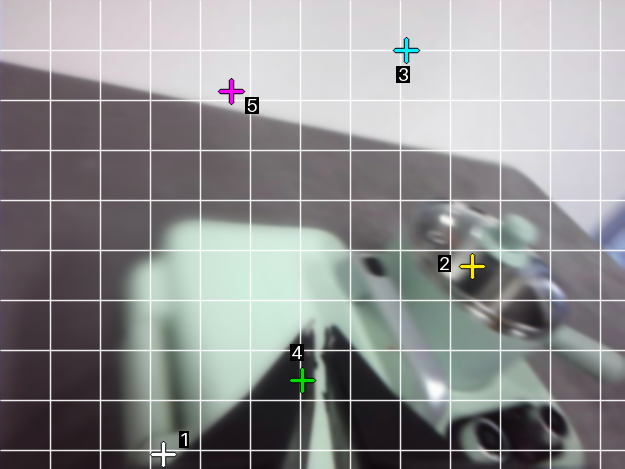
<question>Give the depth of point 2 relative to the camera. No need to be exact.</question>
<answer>36 centimeters</answer>
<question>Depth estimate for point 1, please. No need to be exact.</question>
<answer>23 centimeters</answer>
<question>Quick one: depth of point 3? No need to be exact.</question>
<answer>77 centimeters</answer>
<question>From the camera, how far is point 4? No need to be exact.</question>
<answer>9 centimeters</answer>
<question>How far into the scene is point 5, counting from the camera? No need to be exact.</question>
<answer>70 centimeters</answer>
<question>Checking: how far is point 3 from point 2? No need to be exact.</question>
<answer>54 centimeters</answer>
